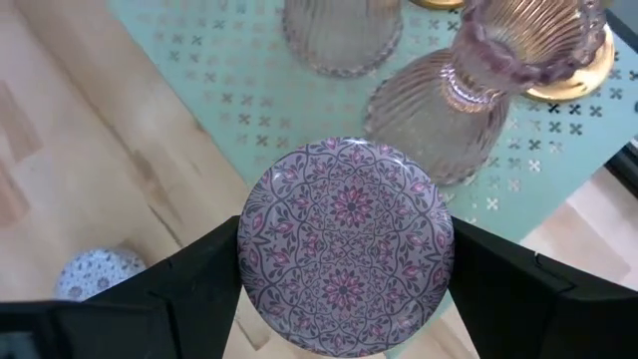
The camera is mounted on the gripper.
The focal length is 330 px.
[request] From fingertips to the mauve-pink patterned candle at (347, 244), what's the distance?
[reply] 0.024 meters
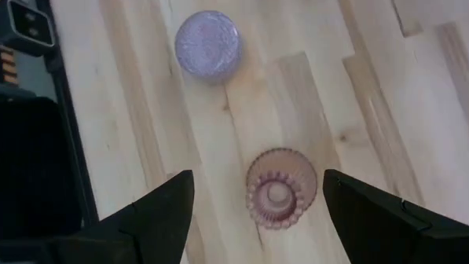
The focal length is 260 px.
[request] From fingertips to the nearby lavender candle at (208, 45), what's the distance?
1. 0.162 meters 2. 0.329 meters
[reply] 1.
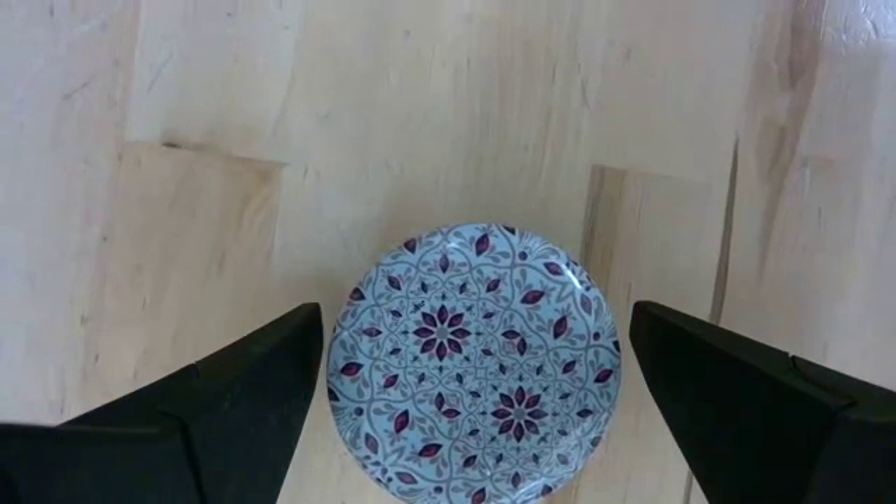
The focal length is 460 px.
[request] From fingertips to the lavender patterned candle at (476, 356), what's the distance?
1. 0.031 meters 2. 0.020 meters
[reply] 2.
